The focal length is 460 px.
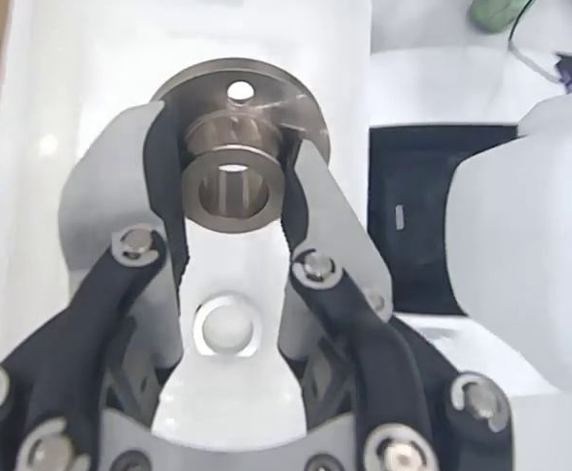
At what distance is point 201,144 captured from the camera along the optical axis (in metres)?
0.116

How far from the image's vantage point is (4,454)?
0.066 m

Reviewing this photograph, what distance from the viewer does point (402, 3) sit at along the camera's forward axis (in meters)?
1.097

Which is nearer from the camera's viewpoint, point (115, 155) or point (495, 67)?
point (115, 155)

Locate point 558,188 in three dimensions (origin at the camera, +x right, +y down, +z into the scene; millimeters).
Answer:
(177, -31, 315)

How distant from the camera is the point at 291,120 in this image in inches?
4.82

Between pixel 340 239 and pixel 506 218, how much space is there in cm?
30.8

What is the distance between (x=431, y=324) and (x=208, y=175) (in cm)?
69.8

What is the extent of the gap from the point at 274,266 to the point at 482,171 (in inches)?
8.03

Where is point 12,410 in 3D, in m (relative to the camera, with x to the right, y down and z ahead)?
(-0.042, 0.027, 0.070)

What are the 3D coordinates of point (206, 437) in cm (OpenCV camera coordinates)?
(-5.9, 14.6, 35.4)

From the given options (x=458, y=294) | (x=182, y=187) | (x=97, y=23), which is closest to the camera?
(x=182, y=187)

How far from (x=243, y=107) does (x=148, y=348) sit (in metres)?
0.066

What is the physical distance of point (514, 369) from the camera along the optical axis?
2.695ft

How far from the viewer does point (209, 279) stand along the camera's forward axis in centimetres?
34.3

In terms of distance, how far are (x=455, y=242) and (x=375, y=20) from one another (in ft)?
2.693

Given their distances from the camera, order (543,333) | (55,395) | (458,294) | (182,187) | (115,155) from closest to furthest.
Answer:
(55,395), (115,155), (182,187), (543,333), (458,294)

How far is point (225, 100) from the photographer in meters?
0.118

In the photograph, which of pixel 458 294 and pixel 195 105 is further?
pixel 458 294

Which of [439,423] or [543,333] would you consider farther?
[543,333]

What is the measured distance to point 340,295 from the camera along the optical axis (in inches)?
3.55

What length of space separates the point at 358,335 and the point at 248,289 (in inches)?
10.58

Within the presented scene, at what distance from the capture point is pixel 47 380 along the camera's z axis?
70 millimetres
